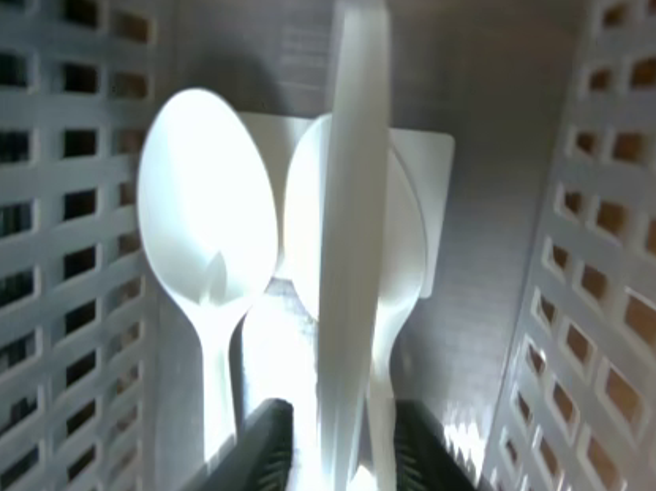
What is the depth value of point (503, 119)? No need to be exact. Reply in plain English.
Seen from the camera, point (503, 119) lies at a depth of 13 centimetres.

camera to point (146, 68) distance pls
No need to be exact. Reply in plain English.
From the lens, point (146, 68) is about 13 centimetres away.

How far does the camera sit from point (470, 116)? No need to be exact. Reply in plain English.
Point (470, 116) appears at a camera distance of 13 centimetres.

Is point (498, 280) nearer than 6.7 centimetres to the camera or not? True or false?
False.

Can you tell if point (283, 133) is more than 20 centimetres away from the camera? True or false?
False.

